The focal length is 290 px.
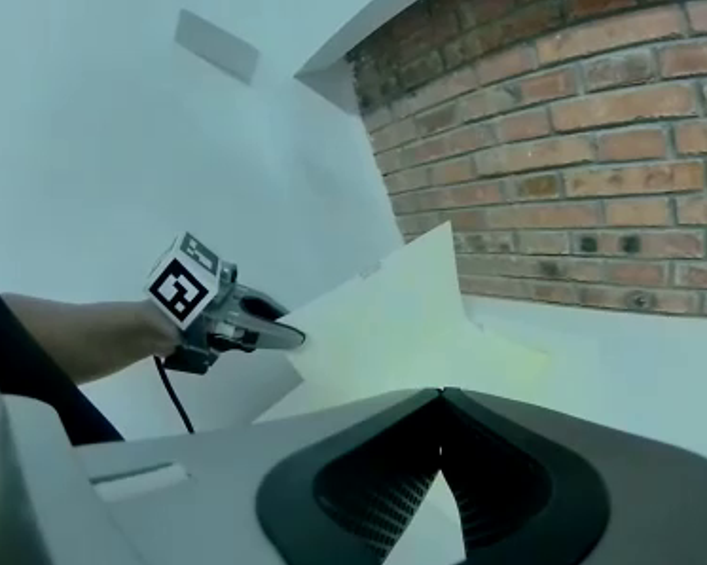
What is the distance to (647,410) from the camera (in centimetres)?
23.7

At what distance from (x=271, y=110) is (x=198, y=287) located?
54.0cm

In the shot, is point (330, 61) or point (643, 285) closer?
point (643, 285)

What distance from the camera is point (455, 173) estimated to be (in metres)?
0.555

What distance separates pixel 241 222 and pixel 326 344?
1.584ft

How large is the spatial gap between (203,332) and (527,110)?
1.890 feet

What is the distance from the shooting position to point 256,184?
2.468ft

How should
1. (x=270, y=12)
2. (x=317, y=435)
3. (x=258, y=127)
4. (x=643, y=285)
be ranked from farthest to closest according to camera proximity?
(x=258, y=127), (x=270, y=12), (x=643, y=285), (x=317, y=435)

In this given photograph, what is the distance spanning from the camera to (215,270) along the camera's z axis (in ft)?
1.126

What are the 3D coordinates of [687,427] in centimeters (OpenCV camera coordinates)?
(38.9, 20.9, 18.1)

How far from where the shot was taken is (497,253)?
57.0 centimetres

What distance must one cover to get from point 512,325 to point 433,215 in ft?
1.074

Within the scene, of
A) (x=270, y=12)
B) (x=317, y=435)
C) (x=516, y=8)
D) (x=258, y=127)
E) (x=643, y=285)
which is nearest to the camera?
(x=317, y=435)

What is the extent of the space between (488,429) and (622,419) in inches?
15.04

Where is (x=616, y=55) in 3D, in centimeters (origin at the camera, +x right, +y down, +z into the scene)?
(34.7, -32.6, 20.9)

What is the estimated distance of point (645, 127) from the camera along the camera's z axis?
0.228m

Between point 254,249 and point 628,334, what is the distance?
866 mm

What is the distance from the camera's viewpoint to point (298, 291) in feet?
2.786

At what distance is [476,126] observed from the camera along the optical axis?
0.460 metres

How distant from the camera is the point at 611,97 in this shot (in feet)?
0.815

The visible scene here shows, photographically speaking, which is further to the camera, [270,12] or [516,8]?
[270,12]

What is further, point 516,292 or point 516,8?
point 516,292

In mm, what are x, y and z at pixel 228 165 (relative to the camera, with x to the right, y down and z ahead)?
(-333, -284, 712)
